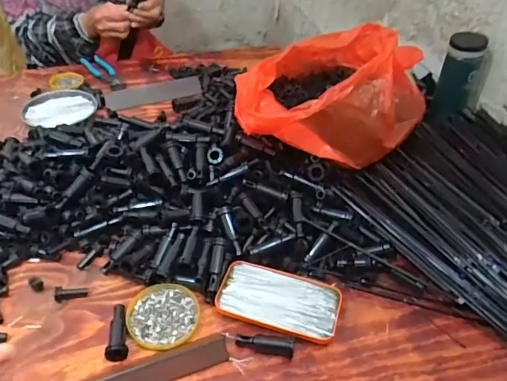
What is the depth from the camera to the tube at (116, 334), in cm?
51.9
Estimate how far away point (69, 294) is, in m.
0.550
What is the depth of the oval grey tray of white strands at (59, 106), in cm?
87.4
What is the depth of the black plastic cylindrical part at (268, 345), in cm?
50.4
